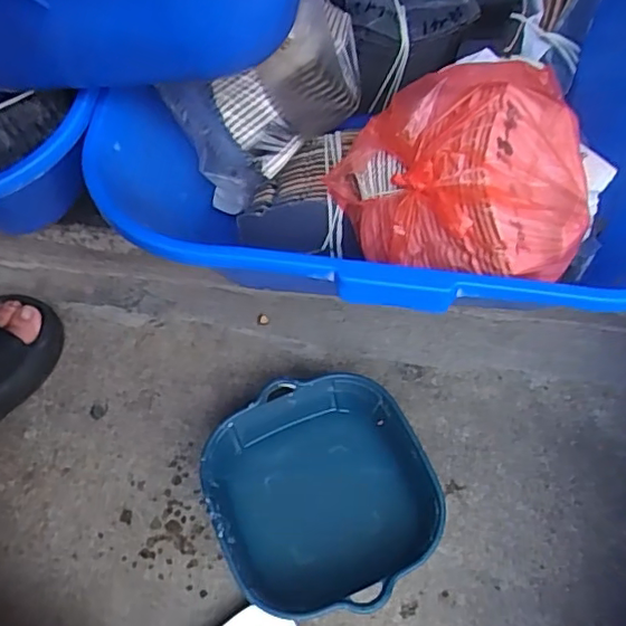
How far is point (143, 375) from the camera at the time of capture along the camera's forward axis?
68.4 centimetres

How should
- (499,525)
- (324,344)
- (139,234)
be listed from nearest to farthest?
1. (139,234)
2. (499,525)
3. (324,344)

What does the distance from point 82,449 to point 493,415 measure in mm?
421

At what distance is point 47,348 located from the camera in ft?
2.224

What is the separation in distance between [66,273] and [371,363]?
37.1 cm

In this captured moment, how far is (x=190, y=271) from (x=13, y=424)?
0.247 meters

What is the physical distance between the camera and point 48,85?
51.7 cm

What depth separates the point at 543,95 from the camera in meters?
0.493

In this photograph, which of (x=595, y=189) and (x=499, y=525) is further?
(x=499, y=525)

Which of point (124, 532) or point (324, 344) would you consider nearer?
point (124, 532)

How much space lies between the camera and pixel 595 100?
2.296 ft

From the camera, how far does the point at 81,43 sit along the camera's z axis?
0.441m

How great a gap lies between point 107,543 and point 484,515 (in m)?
0.356

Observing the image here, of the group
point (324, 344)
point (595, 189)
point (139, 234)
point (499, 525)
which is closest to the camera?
point (139, 234)

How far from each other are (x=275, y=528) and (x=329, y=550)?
0.054 m

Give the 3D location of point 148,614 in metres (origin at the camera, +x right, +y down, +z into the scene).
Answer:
(-0.147, 0.268, 0.567)

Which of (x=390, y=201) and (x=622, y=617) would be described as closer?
(x=390, y=201)

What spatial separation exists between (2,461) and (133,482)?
0.448ft

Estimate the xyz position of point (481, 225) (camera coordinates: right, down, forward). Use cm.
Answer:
(12.0, -6.3, 45.5)

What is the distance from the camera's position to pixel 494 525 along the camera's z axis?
0.599 metres

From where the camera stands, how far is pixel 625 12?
686 millimetres

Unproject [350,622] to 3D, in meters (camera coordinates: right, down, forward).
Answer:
(0.033, 0.273, 0.564)

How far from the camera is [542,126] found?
0.481m
